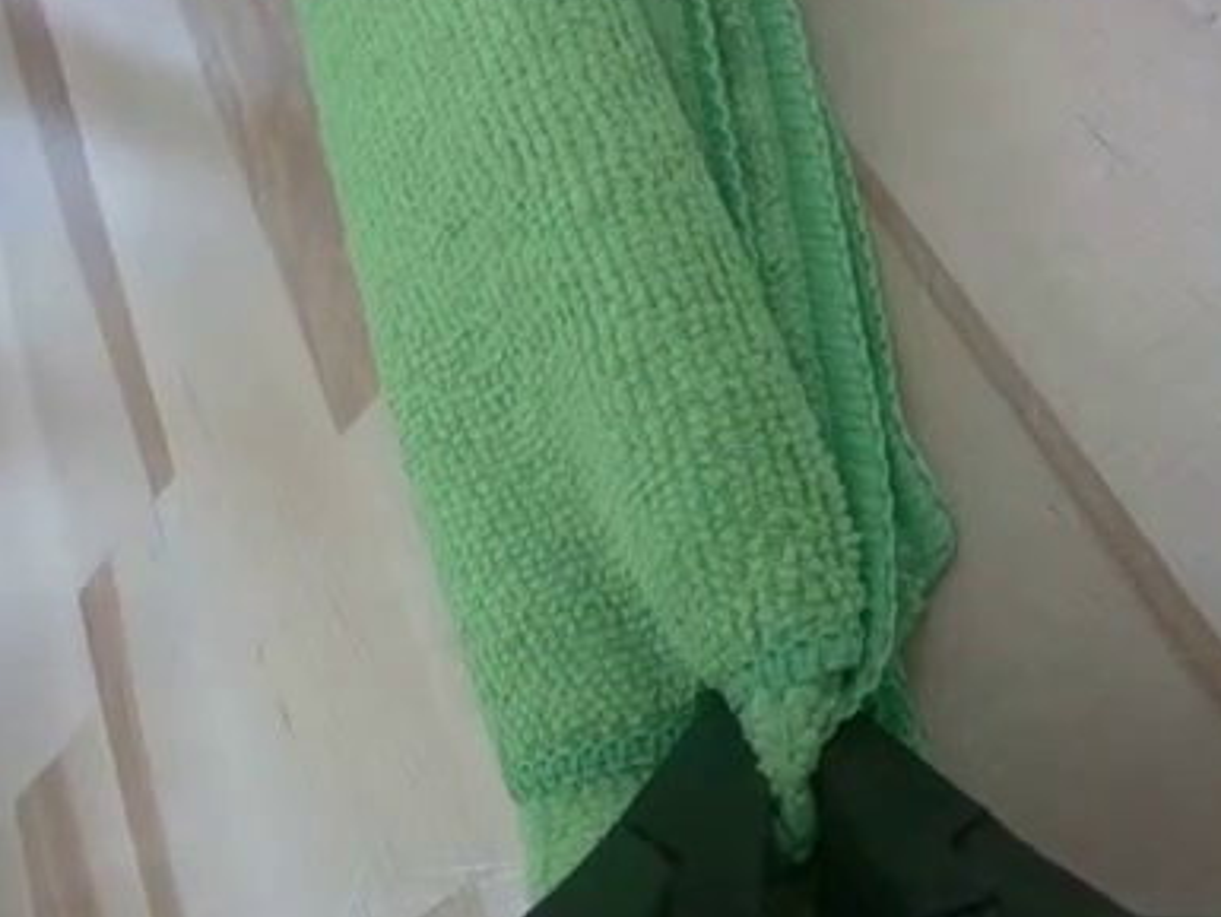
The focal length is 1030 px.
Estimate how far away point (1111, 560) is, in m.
0.10
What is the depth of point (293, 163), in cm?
17.7
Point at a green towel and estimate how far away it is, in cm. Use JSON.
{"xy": [686, 518], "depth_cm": 10.3}
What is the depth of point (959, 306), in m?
0.11
